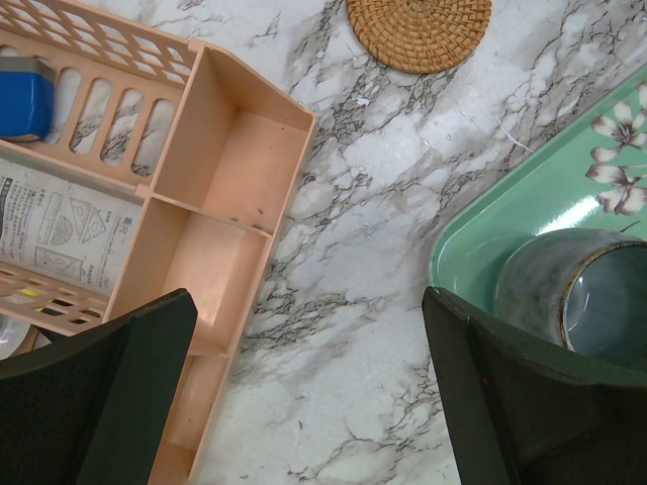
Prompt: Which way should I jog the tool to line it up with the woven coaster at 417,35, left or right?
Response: right

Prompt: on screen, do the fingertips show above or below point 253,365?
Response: above

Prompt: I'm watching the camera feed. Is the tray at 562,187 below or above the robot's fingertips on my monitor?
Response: above

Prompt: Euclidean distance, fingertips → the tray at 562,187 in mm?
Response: 239 millimeters

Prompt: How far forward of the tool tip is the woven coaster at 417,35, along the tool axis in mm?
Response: 223 millimeters

